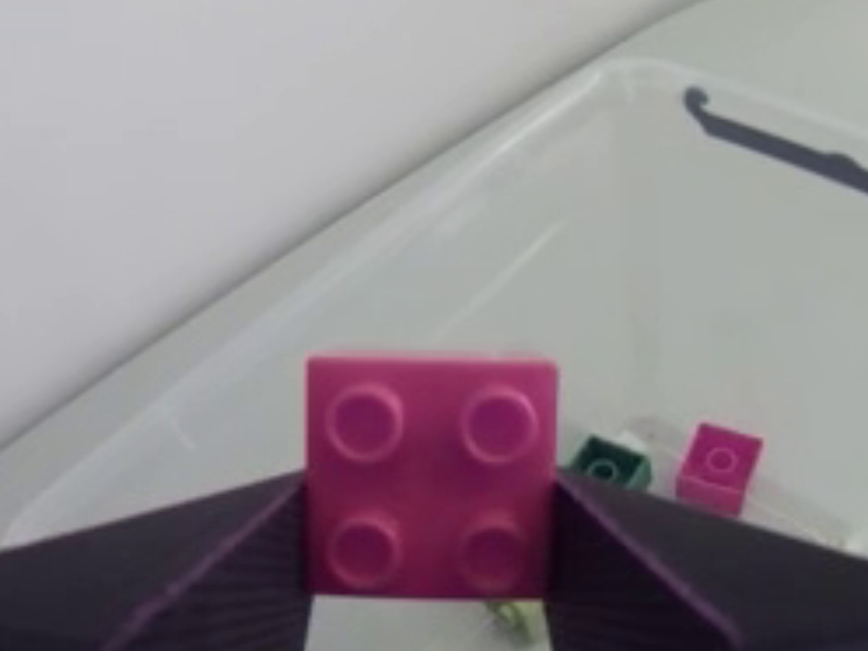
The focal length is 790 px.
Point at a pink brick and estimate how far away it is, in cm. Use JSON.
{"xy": [432, 425], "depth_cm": 9.6}
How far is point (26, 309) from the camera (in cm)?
43.1
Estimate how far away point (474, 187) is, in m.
0.25
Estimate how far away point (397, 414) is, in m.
0.10
